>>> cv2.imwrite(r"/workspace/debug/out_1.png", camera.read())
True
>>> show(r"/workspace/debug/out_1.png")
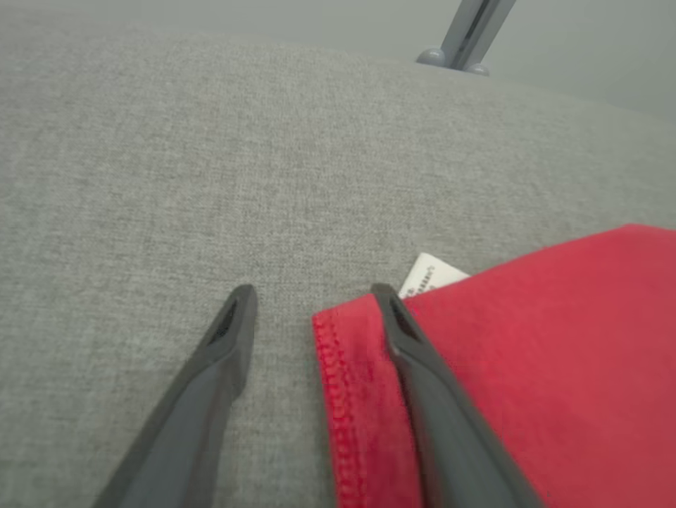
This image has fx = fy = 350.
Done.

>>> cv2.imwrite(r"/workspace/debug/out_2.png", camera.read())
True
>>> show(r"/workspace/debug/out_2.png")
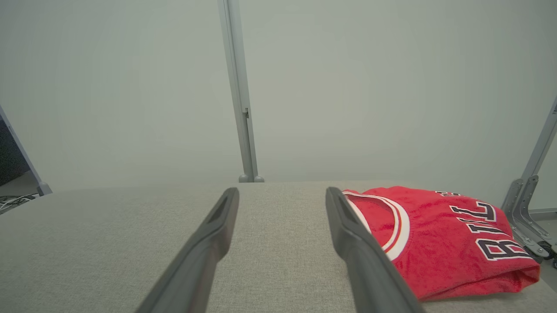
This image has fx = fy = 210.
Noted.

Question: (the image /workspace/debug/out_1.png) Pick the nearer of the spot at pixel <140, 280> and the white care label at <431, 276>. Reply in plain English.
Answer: Pretty sure it's the spot at pixel <140, 280>.

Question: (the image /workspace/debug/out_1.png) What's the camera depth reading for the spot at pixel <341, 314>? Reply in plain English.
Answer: Maybe 9.7 cm.

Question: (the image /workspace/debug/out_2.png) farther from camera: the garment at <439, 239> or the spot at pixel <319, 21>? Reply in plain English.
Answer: My answer is the spot at pixel <319, 21>.

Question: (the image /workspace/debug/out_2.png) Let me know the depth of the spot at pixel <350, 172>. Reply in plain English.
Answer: That's 80.6 cm.

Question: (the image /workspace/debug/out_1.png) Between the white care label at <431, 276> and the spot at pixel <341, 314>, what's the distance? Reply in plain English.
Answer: Somewhere around 3.8 cm.

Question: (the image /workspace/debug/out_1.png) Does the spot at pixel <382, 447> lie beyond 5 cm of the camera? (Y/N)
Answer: Y

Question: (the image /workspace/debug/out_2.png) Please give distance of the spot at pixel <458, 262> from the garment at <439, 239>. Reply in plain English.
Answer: Roughly 2.9 cm.

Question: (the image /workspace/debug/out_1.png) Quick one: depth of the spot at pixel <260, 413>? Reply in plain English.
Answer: The spot at pixel <260, 413> sits about 8.3 cm away.

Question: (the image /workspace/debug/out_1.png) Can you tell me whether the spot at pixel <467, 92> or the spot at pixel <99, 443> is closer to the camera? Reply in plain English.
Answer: The closer one is the spot at pixel <99, 443>.

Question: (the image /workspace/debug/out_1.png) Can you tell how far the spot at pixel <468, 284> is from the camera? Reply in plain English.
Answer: The camera is 11.2 cm from the spot at pixel <468, 284>.

